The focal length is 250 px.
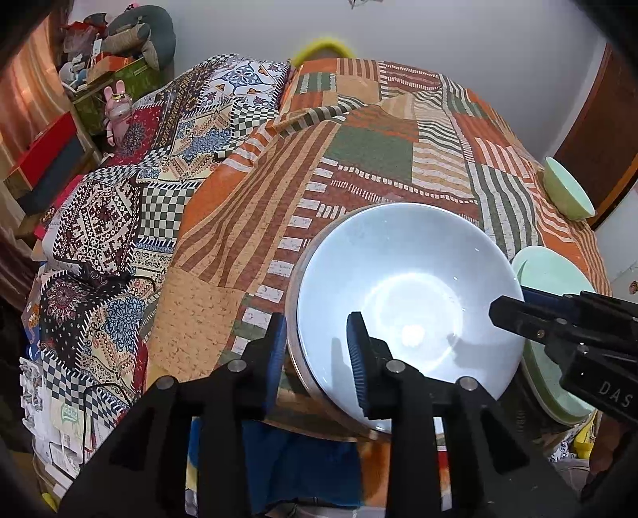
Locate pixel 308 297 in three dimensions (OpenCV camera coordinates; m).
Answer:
(-0.006, 0.022, 0.133)

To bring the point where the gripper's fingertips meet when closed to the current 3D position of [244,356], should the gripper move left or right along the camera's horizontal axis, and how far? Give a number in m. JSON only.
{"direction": "left", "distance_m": 0.028}

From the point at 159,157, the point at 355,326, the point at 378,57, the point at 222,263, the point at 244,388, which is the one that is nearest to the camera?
the point at 244,388

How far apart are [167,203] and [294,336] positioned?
0.373 metres

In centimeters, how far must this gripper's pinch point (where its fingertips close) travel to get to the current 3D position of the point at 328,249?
4.3

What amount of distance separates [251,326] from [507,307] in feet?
0.548

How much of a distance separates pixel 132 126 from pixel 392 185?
0.716 meters

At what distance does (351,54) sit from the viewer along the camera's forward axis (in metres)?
1.010

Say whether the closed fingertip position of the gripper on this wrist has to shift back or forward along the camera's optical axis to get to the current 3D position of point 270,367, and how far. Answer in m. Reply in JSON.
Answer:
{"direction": "back", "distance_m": 0.051}

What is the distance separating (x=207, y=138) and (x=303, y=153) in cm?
30.2

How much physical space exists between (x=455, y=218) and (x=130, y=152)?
73.8 centimetres

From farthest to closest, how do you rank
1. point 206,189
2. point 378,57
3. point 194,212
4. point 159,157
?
point 378,57, point 159,157, point 206,189, point 194,212

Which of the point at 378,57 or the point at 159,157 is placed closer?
the point at 159,157

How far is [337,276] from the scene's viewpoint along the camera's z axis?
0.498 feet

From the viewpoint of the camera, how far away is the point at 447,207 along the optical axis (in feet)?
0.786

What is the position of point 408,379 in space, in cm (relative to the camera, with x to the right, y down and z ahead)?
(2.8, 3.9, 6.8)

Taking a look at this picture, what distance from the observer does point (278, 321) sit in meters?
0.109

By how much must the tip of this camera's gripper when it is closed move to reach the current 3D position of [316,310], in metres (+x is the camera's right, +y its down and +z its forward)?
(-0.002, -0.005, 0.005)

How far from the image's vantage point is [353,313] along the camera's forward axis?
0.116m

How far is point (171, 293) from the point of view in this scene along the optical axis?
191 millimetres

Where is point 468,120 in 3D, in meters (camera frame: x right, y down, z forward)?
(0.346, -0.318, 0.427)

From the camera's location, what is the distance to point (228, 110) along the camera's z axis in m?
0.427

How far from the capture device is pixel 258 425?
0.128m

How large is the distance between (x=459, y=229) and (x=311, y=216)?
131 millimetres

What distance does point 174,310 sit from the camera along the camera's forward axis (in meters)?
0.179

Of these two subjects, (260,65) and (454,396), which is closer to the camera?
(454,396)

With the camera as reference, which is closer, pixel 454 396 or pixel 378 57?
pixel 454 396
